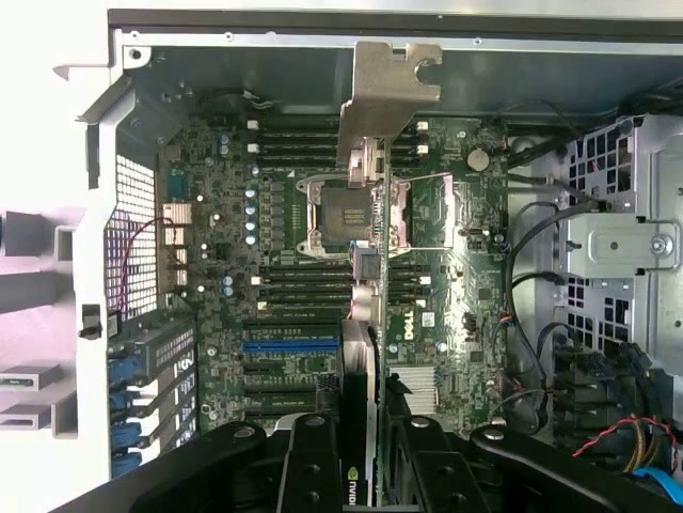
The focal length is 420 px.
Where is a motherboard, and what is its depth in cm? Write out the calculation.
Location: (273, 241)
Opposite edges: (169, 271), (501, 277)
Size in pixels = sqrt((501 - 169)**2 + (277 - 271)**2) = 332 px
Actual size ~ 29.7 cm
Distance = focal length * actual size / size in pixels = 420 * 29.7 / 332 = 37.6 cm
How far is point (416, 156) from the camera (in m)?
0.377
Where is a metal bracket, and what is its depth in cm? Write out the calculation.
Location: (608, 245)
Opposite edges: (621, 277), (624, 214)
Size in pixels = sqrt((624 - 621)**2 + (277 - 214)**2) = 63 px
Actual size ~ 4.7 cm
Distance = focal length * actual size / size in pixels = 420 * 4.7 / 63 = 31.3 cm
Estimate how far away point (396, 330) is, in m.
0.385
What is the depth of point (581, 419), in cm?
32.3
